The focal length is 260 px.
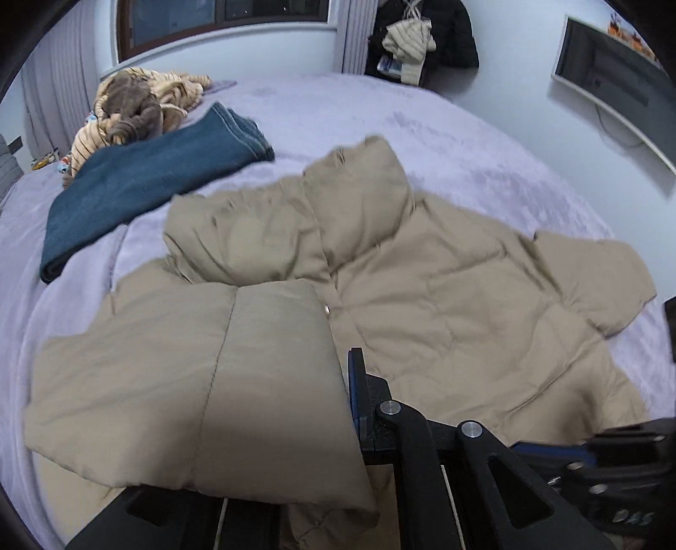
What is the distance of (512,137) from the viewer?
3.456 feet

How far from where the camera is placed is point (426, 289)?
0.20 meters

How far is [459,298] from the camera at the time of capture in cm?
19.1

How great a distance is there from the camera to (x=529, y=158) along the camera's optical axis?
449mm

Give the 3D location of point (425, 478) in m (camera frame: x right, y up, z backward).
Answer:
(0.020, -0.043, -0.047)

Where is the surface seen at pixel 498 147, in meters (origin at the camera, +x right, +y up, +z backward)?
(0.377, 0.339, -0.474)

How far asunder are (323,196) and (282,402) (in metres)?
0.17

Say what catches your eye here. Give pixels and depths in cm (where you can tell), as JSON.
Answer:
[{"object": "beige quilted jacket", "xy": [444, 296], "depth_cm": 19.3}, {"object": "lilac bed", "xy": [338, 110], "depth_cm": 55.9}, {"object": "screen", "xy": [612, 76]}, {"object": "folded dark blue garment", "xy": [148, 181], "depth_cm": 29.4}]

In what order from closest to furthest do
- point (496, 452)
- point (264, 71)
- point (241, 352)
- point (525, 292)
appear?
point (496, 452), point (241, 352), point (525, 292), point (264, 71)

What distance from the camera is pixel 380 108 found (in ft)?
1.98

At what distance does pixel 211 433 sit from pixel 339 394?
4.4cm

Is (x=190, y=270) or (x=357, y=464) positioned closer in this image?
(x=357, y=464)

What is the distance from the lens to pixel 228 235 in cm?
18.4

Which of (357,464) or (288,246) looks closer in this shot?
(357,464)

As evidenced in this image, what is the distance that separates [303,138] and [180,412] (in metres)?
0.48

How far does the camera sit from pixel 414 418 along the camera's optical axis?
70 mm

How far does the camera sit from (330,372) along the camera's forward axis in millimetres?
93

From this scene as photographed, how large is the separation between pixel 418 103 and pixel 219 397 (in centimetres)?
89.5
